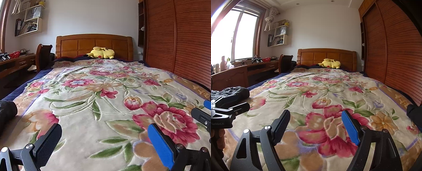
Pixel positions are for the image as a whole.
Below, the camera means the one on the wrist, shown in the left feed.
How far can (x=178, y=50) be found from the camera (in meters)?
0.930

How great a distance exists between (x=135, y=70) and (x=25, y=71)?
157.2 centimetres

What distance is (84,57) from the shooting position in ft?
5.017

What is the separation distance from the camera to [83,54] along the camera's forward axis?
5.708ft

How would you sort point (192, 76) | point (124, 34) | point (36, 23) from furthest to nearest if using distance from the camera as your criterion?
point (124, 34) > point (36, 23) > point (192, 76)

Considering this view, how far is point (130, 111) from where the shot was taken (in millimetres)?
385

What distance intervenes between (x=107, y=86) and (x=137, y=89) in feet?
0.605

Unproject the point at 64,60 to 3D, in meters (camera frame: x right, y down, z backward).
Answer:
(-0.624, -0.397, -1.507)

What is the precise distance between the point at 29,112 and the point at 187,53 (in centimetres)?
132.8

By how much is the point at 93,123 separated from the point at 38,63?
109.2cm

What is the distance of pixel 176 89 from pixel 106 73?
614 millimetres

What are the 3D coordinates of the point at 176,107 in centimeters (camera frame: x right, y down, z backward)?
(33.5, 9.4, -39.8)

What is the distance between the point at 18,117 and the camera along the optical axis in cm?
28.5

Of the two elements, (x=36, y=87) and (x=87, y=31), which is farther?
(x=87, y=31)

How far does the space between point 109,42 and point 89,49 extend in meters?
0.392

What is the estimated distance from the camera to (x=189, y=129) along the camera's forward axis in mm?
251

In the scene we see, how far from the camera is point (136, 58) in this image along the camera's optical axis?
2.074 metres

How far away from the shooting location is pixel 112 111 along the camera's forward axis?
1.247 ft

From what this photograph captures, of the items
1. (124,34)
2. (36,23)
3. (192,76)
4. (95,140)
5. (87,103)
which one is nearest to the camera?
(95,140)

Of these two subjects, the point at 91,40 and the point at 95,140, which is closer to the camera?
the point at 95,140

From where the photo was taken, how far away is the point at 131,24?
183.3cm

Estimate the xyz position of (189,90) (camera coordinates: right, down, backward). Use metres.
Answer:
(0.595, 0.015, -0.566)

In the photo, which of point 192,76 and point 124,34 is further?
point 124,34
